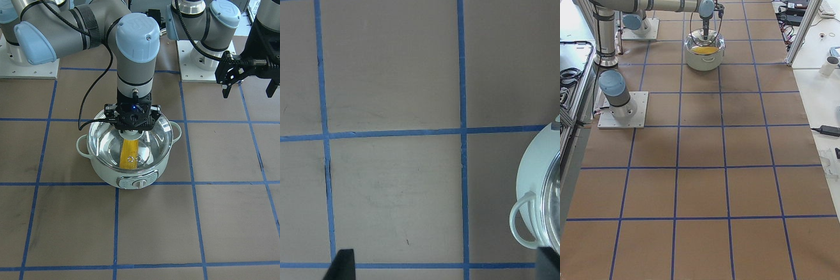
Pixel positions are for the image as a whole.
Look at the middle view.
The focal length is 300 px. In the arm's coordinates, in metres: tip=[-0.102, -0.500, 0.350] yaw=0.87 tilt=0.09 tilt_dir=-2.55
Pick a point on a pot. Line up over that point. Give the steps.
Pot: at (532, 173)
Going straight down, the gripper lands at: (445, 165)
Gap right in the image ~ 0.117 m
Gap up in the image ~ 0.004 m
Image right, in the arm's axes = (cos(yaw), sin(yaw)) = (cos(0.87), sin(0.87)) = (0.645, 0.764)
Image up, in the arm's axes = (-sin(yaw), cos(yaw)) = (-0.764, 0.645)
Move = gap right * image right + gap up * image up = 0.117 * (0.645, 0.764) + 0.004 * (-0.764, 0.645) = (0.072, 0.092) m
Target = tip + move = (-0.102, -0.500) + (0.072, 0.092) = (-0.030, -0.408) m
Distance to move = sqrt(0.072**2 + 0.092**2) = 0.117 m
Already lined up (within 0.02 m)? 0.117 >= 0.02, so no
